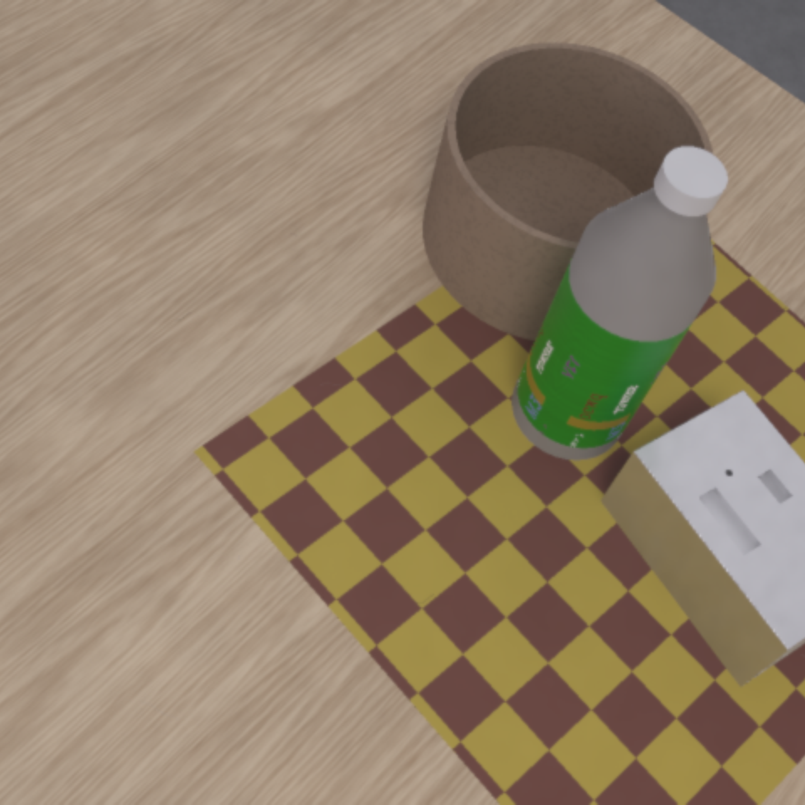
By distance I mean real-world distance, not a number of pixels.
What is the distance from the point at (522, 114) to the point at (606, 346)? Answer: Approx. 24 cm.
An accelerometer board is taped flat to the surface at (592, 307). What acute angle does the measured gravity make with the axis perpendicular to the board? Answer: Approx. 90°.
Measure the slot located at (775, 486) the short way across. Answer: Approx. 1 cm.
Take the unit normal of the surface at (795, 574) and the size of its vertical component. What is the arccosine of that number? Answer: Approx. 0°.
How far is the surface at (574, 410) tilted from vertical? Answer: Approx. 0°.
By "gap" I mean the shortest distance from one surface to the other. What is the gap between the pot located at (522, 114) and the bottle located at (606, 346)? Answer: Approx. 1 cm.
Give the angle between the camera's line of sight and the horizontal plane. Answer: Approx. 59°.
